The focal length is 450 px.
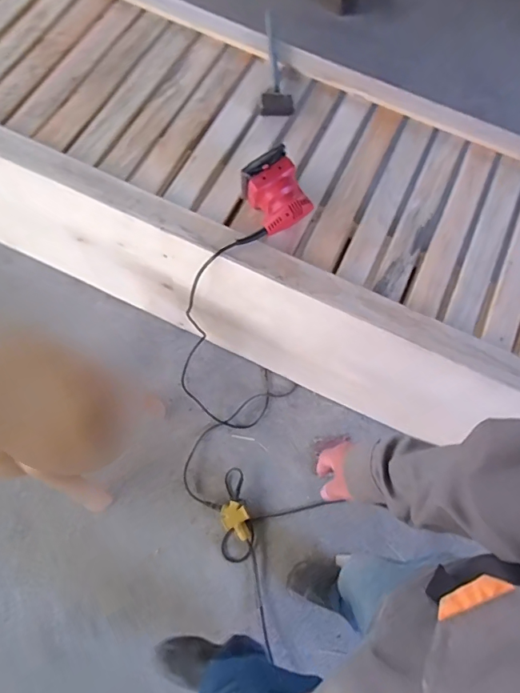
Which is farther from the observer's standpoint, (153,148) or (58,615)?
(58,615)

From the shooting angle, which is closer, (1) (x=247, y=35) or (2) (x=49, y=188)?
(2) (x=49, y=188)

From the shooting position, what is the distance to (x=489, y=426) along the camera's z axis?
41.3 cm

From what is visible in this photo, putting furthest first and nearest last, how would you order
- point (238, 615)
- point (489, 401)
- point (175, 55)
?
point (238, 615) → point (175, 55) → point (489, 401)

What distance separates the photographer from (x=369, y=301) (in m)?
0.886

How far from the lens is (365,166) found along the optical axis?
101.3cm

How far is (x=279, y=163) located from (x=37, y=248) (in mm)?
902

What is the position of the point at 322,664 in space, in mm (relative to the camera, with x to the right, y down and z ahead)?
(160, 821, 1163)

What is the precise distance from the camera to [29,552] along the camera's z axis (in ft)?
3.992

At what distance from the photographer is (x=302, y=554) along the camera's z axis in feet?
4.067

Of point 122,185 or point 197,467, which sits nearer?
point 122,185

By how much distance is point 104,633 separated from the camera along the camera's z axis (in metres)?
1.175

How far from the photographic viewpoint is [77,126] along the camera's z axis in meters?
0.995

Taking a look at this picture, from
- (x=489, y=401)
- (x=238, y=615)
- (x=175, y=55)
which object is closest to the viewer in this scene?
(x=489, y=401)

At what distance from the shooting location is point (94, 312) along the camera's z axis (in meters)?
1.476

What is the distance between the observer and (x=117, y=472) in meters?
1.277

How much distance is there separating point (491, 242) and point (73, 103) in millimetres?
983

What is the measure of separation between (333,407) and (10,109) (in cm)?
113.0

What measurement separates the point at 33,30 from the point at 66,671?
5.251 ft

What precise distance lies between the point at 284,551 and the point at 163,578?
1.104 ft

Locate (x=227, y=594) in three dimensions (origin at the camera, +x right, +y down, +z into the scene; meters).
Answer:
(-0.088, 0.672, 1.220)

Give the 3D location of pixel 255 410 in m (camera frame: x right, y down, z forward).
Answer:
(-0.013, 0.195, 1.366)

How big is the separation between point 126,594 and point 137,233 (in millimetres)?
949
